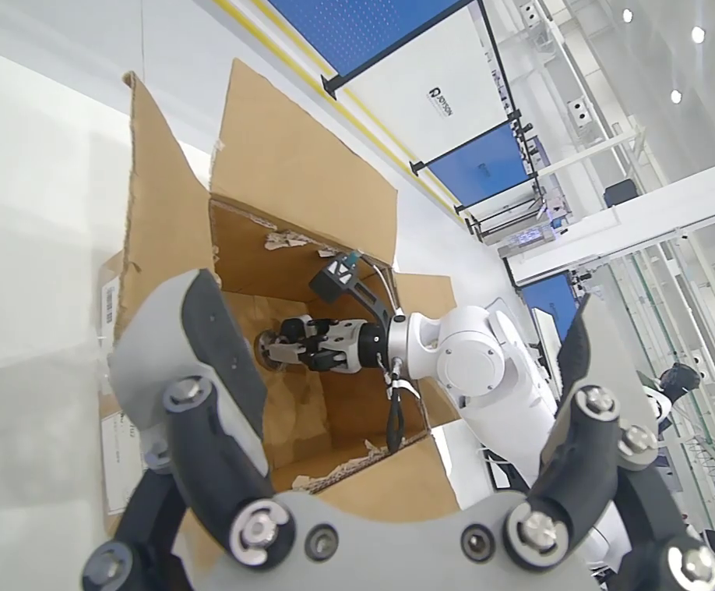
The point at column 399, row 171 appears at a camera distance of 11.0 ft.
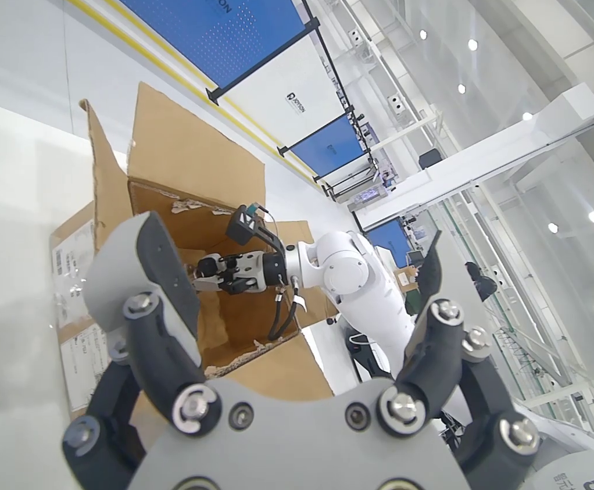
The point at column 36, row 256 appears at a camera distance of 1.1 ft.
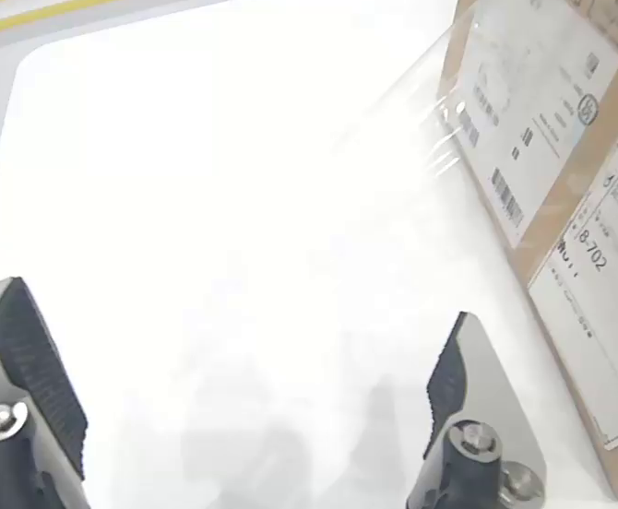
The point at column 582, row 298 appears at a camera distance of 0.6 ft.
